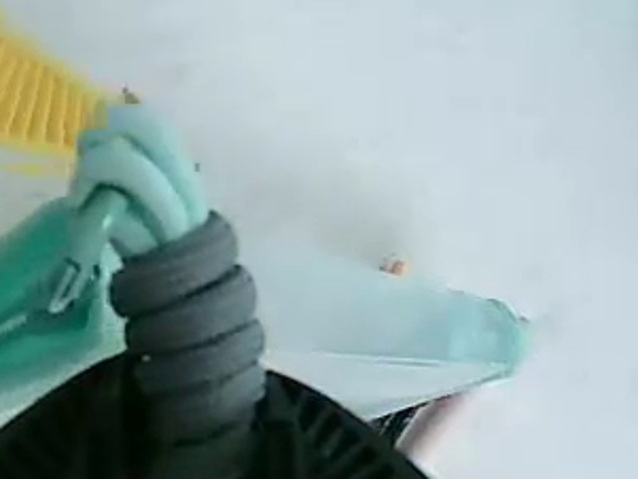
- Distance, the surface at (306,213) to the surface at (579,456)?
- 16.1 centimetres or so.
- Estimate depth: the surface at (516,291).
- Around 44.2 centimetres.
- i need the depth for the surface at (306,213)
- Somewhere near 40.0 centimetres.
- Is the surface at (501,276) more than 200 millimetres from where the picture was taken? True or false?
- true
